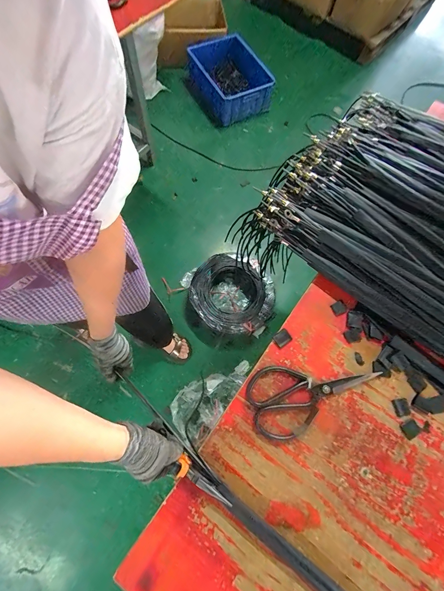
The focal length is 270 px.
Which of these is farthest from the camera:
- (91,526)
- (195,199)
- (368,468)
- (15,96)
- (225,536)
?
(195,199)

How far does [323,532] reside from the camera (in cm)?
39.7

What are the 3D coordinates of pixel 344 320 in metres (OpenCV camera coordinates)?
(0.230, 0.047, 0.509)

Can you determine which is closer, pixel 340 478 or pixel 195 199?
pixel 340 478

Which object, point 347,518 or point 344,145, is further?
point 344,145

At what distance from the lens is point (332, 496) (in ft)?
1.355

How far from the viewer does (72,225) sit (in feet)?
0.902

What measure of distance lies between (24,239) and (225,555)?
1.594 feet

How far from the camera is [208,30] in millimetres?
1818

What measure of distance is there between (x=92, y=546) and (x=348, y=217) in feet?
4.344

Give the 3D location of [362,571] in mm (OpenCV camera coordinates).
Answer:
(201, 394, 385)

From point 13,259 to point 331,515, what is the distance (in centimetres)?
54.8

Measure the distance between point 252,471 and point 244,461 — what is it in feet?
0.061

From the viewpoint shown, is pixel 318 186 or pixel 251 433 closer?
pixel 251 433

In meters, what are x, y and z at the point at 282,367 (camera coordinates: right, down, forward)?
(0.105, 0.125, 0.468)

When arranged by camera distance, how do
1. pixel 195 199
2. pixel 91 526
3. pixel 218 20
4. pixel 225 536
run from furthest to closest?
pixel 218 20 > pixel 195 199 > pixel 91 526 > pixel 225 536

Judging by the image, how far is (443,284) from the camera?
496 mm

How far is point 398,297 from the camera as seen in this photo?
0.485 metres

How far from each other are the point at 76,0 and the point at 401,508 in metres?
0.663

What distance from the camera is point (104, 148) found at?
23.9 cm

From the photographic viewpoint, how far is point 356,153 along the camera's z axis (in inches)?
23.13

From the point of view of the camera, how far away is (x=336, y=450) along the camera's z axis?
434 millimetres

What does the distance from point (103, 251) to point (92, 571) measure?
3.910ft
